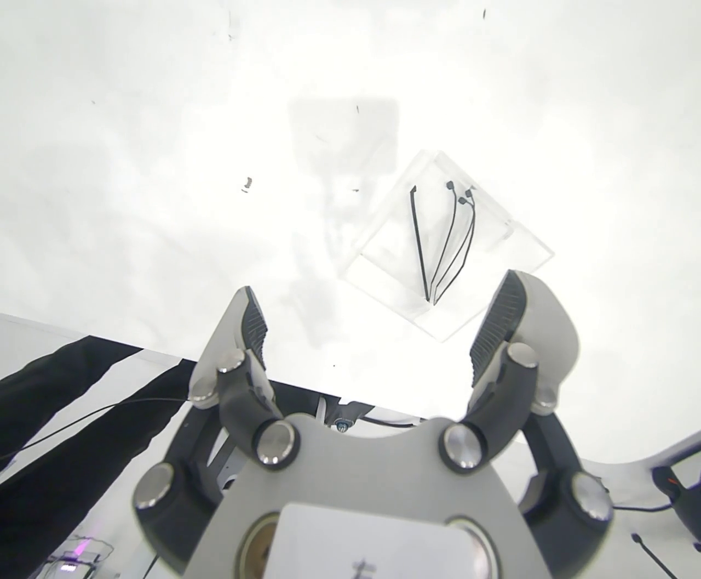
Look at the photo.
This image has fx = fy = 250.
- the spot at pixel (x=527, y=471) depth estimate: 154.2 centimetres.
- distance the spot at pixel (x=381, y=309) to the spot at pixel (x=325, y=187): 11.4 centimetres.
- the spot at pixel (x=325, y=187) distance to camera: 17.3 centimetres.
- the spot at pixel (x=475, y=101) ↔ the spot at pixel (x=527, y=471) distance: 216.2 centimetres.
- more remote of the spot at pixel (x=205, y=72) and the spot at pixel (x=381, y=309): The spot at pixel (x=381, y=309).
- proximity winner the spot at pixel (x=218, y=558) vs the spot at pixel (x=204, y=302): The spot at pixel (x=218, y=558).
